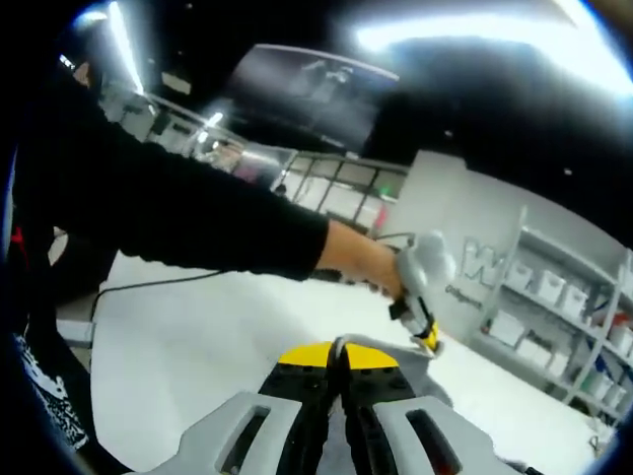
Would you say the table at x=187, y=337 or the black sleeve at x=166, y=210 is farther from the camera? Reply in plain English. Looking at the table at x=187, y=337 and the black sleeve at x=166, y=210, the one further back is the table.
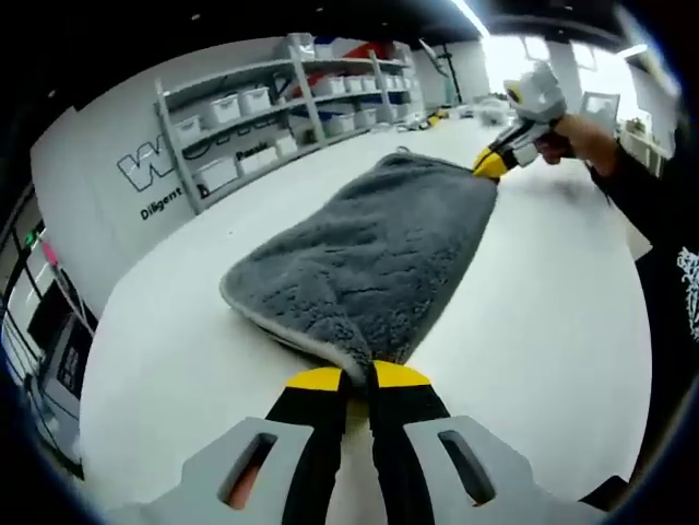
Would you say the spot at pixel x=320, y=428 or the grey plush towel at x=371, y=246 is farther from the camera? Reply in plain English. Looking at the spot at pixel x=320, y=428 and the grey plush towel at x=371, y=246, the one further back is the grey plush towel at x=371, y=246.
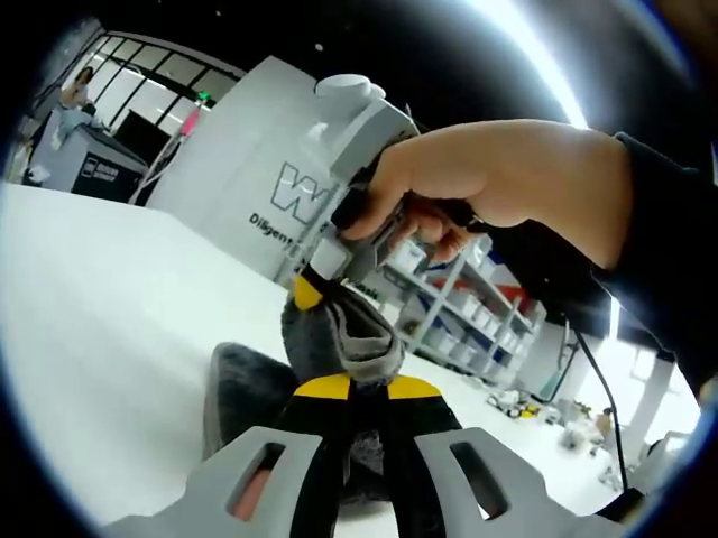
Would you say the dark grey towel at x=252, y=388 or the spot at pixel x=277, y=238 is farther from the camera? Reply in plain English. Looking at the dark grey towel at x=252, y=388 and the spot at pixel x=277, y=238, the one further back is the spot at pixel x=277, y=238.
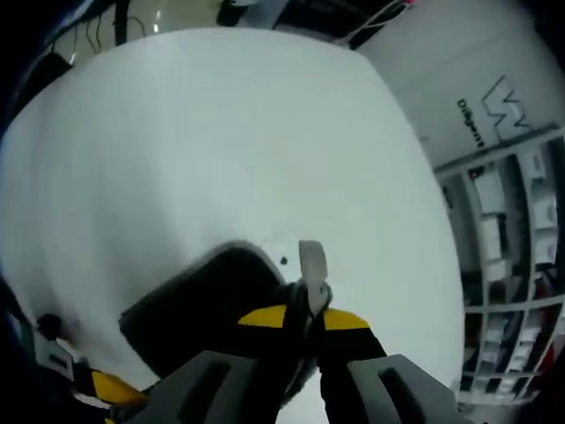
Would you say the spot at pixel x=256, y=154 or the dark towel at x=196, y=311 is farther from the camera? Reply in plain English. Looking at the spot at pixel x=256, y=154 and the dark towel at x=196, y=311, the one further back is the spot at pixel x=256, y=154.
